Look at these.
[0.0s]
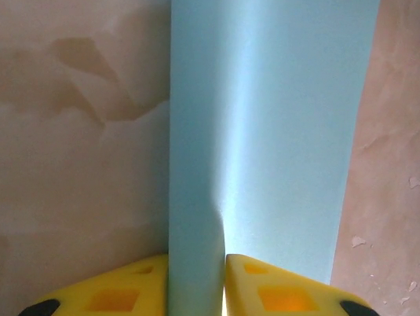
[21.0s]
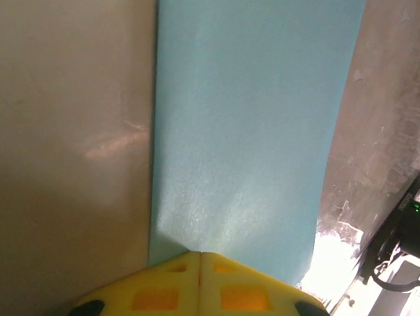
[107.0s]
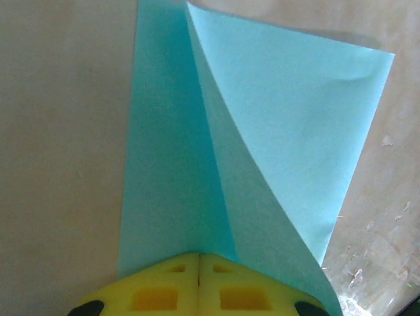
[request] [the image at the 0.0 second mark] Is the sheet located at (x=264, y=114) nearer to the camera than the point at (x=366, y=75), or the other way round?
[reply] the sheet located at (x=264, y=114)
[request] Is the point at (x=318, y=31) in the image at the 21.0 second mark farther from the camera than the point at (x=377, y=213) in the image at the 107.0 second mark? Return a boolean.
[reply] false
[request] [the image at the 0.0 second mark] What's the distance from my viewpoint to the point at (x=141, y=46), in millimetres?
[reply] 76 mm
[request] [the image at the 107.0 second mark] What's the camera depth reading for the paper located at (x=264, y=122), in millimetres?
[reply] 88 mm
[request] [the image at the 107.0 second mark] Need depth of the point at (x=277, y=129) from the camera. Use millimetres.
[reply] 93 mm
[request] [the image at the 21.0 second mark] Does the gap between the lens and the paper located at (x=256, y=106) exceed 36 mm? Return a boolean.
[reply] true
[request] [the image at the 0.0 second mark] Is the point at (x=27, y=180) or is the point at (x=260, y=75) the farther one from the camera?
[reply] the point at (x=260, y=75)
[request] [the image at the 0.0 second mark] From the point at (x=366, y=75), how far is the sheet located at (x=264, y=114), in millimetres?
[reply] 59 mm
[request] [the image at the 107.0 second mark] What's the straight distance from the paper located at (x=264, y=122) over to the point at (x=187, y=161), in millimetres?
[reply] 26 mm
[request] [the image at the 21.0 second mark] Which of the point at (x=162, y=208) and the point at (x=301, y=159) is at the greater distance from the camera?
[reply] the point at (x=301, y=159)
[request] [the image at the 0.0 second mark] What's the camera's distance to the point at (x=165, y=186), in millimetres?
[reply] 87 mm
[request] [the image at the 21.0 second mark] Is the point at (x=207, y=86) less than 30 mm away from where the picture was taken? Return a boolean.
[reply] false
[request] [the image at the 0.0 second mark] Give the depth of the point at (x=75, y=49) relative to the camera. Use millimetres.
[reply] 68 mm
